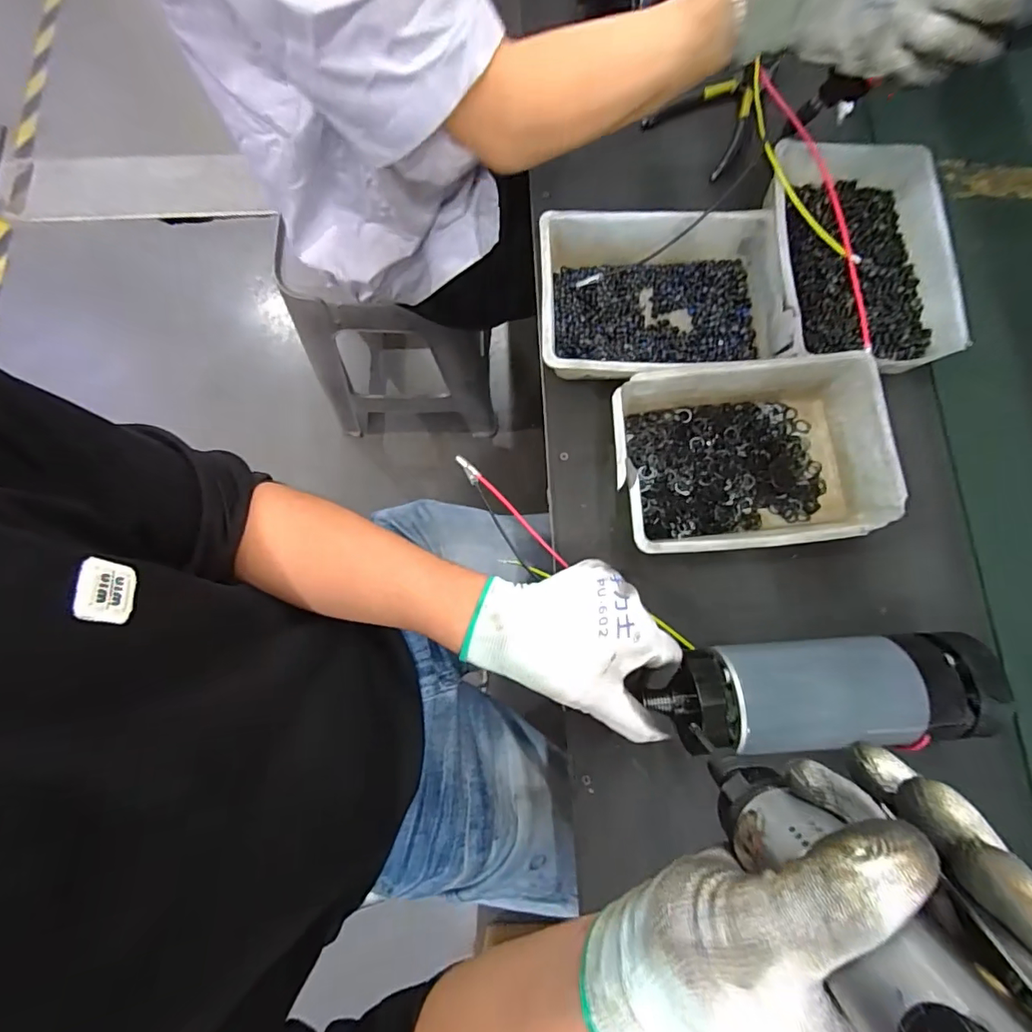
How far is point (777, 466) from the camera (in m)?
0.374
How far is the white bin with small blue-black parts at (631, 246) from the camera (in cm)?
42.8
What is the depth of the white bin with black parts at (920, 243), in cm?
44.3
